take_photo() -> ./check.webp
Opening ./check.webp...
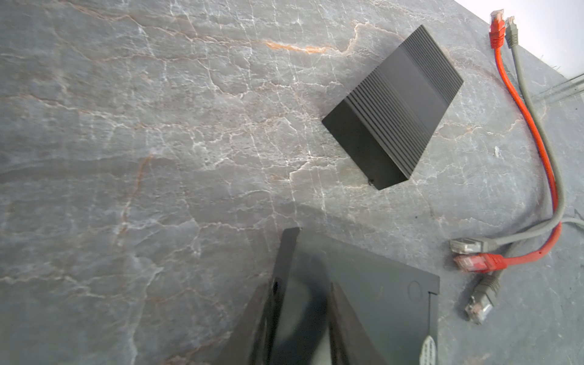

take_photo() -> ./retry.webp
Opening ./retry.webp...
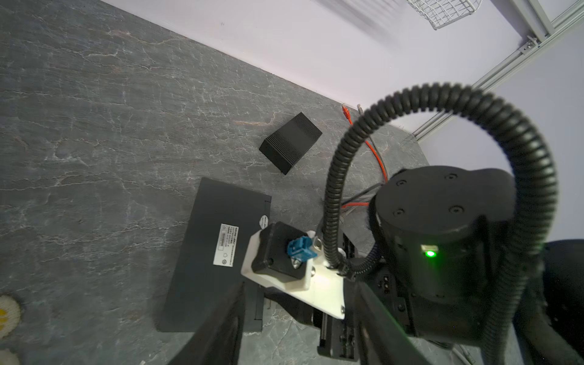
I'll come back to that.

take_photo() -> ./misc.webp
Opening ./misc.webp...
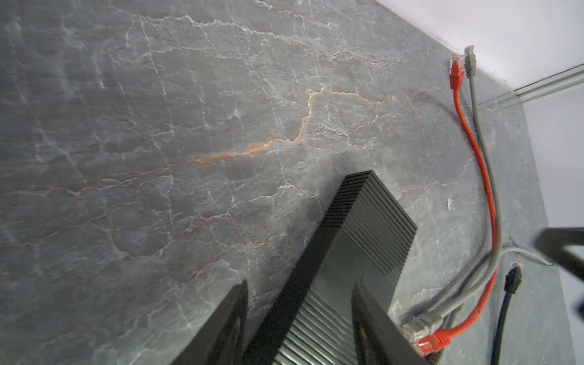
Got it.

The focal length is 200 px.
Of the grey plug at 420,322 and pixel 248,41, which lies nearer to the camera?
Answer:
pixel 248,41
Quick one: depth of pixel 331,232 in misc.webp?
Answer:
13.4 centimetres
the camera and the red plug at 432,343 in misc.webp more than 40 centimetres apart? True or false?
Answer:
false
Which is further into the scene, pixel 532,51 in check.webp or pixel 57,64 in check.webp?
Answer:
pixel 532,51 in check.webp
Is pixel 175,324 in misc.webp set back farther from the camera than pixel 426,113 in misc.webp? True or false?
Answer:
false
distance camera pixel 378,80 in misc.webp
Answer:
21.8 centimetres
